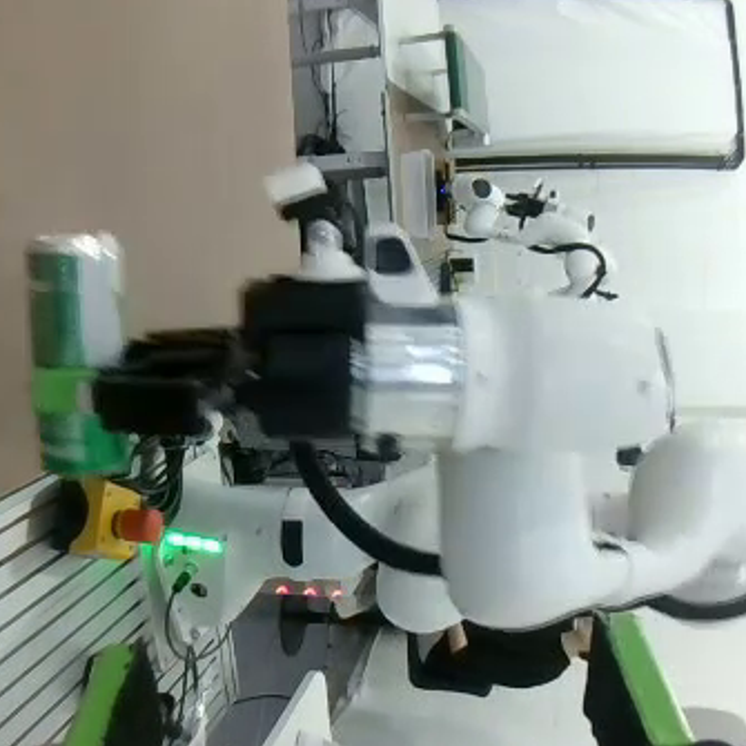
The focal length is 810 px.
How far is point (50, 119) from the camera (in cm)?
55.7
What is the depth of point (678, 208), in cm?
391.5
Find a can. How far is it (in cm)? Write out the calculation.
Location: (72, 350)
Endpoints: (71, 234), (85, 474)
Size in the image = √((85 - 71)² + (474 - 234)²) = 240 px
Physical size ≈ 12.6 cm
Distance from the camera = focal length × physical size / size in the image = 810 × 12.6 / 240 = 42.5 cm
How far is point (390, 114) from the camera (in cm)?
238.1
